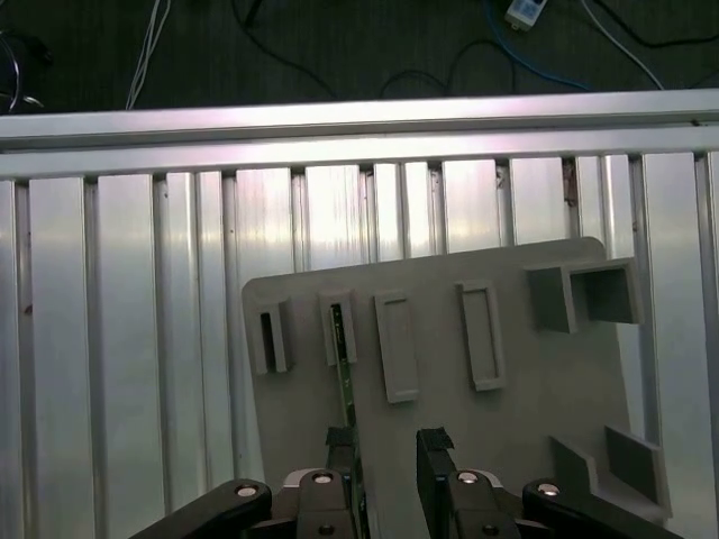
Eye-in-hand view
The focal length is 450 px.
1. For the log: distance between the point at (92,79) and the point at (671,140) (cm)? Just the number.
127.2
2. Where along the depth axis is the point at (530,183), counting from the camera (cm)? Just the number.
25.9
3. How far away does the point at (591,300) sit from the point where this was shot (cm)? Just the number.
24.7
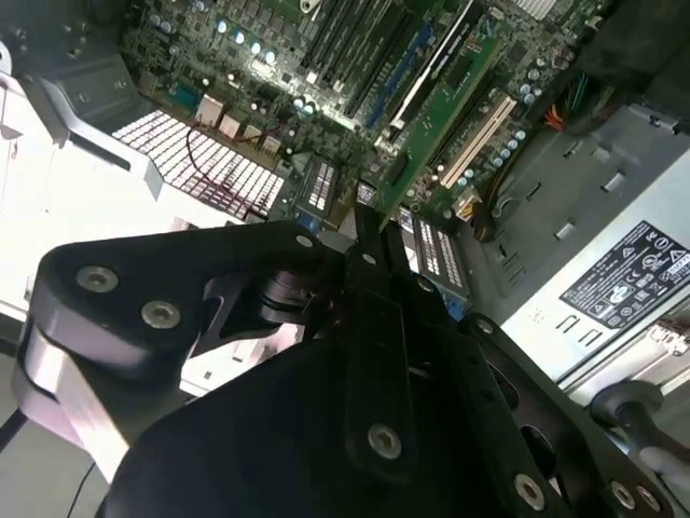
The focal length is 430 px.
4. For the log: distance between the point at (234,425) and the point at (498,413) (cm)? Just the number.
4.8
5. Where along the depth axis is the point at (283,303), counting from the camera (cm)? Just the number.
10.9
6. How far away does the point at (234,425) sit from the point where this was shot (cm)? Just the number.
6.3
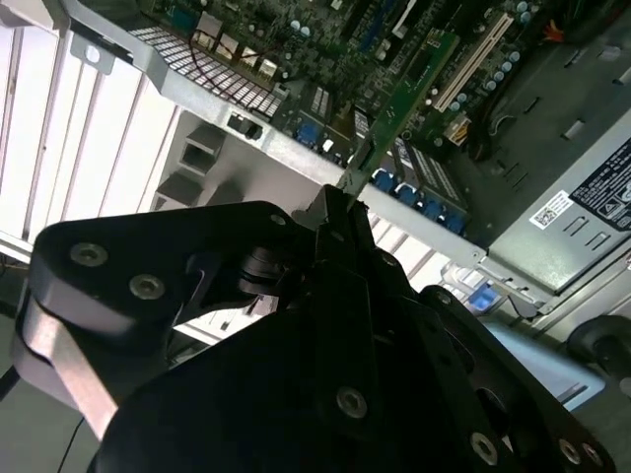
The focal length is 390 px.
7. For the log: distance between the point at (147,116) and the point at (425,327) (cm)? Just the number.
39.0
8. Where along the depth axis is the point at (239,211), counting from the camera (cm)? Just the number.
10.8
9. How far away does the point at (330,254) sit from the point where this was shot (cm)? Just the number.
10.8
